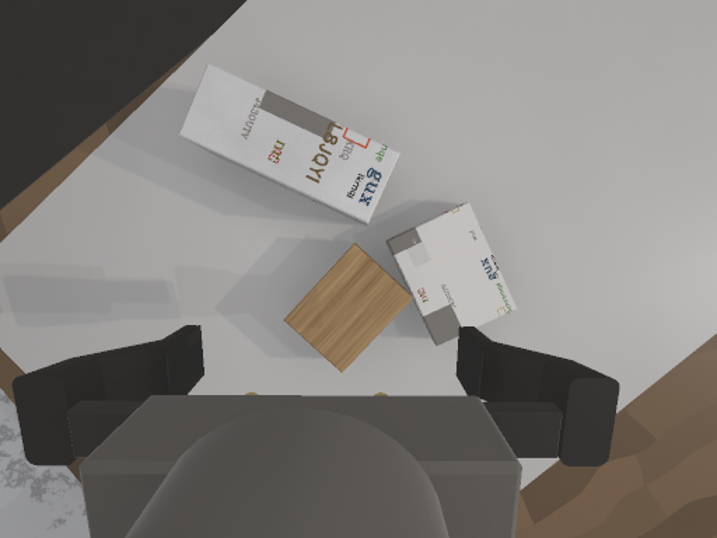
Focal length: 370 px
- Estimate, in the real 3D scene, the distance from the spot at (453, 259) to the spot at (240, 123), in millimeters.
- 135 millimeters
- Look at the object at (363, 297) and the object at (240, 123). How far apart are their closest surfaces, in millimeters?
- 12 millimeters
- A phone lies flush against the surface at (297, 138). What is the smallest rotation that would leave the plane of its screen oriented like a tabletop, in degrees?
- 0°
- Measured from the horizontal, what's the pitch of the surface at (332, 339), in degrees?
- 0°
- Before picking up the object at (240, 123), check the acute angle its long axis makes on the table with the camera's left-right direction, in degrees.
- 25°
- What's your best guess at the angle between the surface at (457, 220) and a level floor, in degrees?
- 0°
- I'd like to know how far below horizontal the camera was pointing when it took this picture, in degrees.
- 85°
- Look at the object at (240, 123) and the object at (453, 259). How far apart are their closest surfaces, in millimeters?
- 14 millimeters
